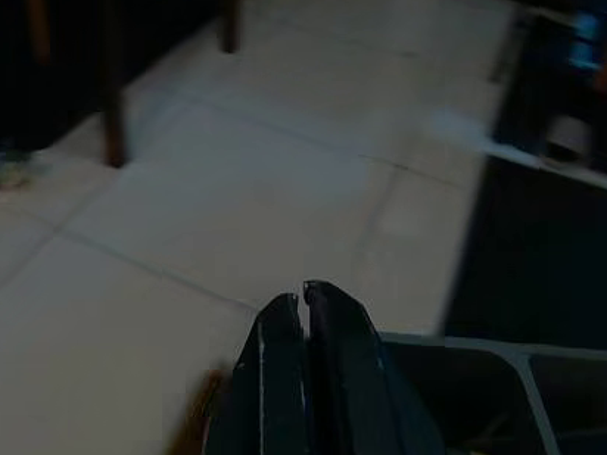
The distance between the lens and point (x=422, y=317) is 102.0 centimeters.
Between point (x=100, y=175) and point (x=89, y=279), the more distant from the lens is point (x=100, y=175).
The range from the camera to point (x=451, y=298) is 106.0 centimeters.
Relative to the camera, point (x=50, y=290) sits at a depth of 96.4 centimeters.
